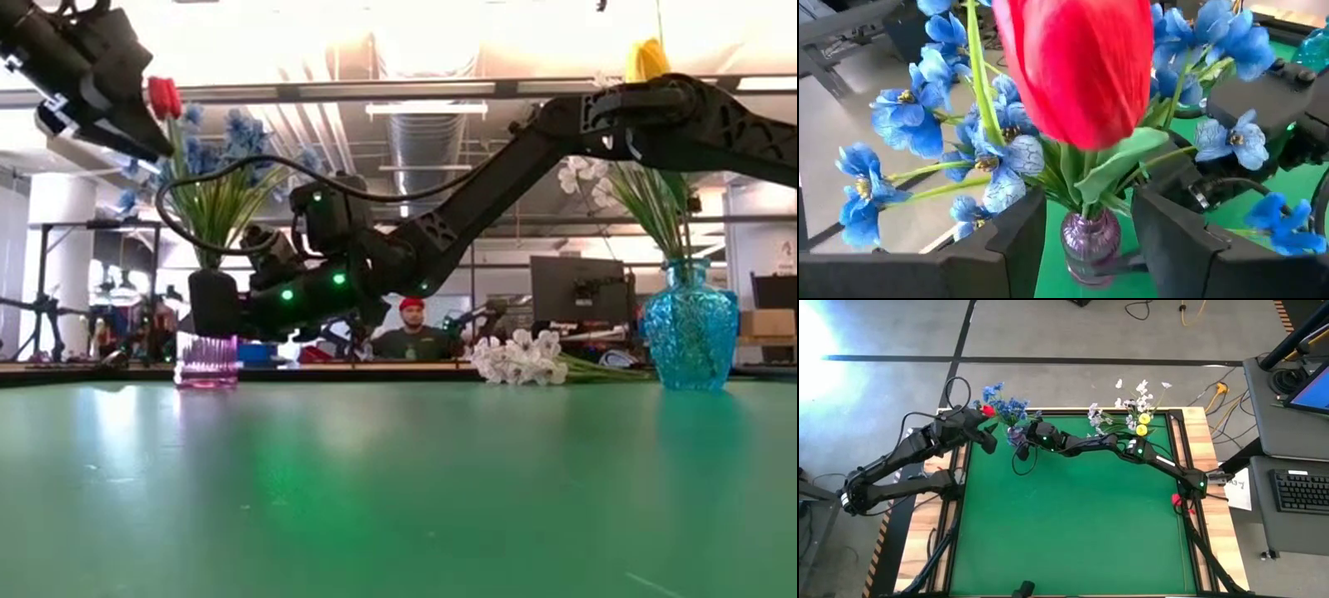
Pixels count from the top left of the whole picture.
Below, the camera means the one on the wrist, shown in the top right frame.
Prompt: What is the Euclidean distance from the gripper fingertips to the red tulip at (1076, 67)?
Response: 6.7 cm

